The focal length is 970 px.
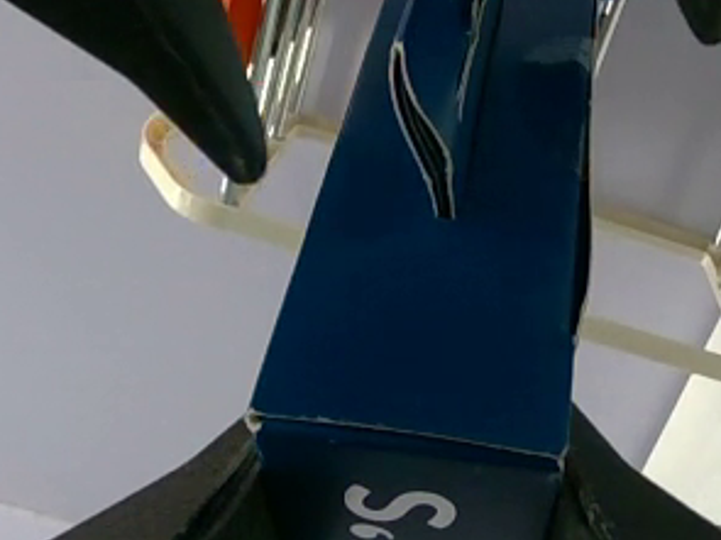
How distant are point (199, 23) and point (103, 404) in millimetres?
735

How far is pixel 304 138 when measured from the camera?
691 mm

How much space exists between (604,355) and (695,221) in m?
0.129

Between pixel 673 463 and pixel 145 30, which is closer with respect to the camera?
pixel 145 30

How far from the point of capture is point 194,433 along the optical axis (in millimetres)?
823

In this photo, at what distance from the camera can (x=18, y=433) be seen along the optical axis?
2.770 ft

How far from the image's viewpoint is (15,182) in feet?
2.439

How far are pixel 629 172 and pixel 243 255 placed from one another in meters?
0.296

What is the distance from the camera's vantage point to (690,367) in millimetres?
534

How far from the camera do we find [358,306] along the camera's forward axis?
109 millimetres

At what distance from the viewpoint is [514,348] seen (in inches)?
4.06

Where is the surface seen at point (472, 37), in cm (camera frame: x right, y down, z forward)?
(1.5, -3.1, 12.8)

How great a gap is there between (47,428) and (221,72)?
768 millimetres

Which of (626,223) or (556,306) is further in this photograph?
(626,223)

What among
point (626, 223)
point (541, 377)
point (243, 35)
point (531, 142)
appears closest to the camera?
point (541, 377)

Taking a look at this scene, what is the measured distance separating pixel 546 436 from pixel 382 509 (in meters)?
0.022

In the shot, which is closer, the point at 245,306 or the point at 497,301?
the point at 497,301

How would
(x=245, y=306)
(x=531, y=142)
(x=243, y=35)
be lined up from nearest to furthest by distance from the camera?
(x=531, y=142)
(x=243, y=35)
(x=245, y=306)

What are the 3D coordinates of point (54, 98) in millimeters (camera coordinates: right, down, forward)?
(-216, -122, 712)

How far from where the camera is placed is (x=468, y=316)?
0.349 ft

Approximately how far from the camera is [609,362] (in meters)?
0.745

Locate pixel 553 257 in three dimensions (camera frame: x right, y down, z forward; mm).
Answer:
(23, -1, 111)

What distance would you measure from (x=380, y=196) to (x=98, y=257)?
2.211 feet
